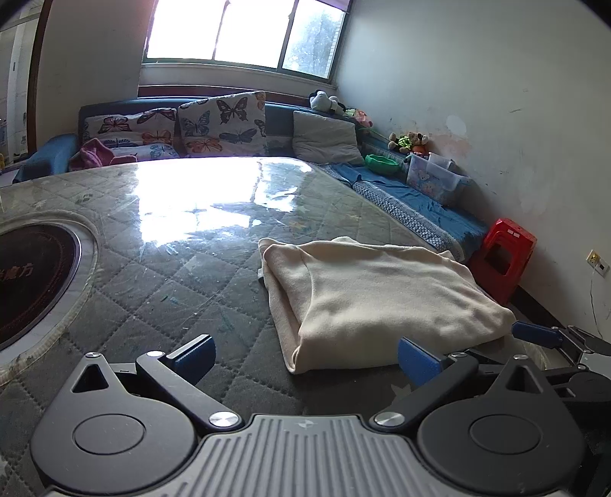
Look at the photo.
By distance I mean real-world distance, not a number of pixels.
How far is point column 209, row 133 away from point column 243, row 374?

Roughly 1.79 metres.

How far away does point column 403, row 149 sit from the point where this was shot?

2.03 metres or so.

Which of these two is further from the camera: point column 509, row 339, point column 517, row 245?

I think point column 517, row 245.

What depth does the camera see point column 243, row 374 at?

Estimated at 0.18 metres.

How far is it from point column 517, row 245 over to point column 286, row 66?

It's about 2.60 metres.

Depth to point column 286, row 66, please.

It's 2.36 metres away.

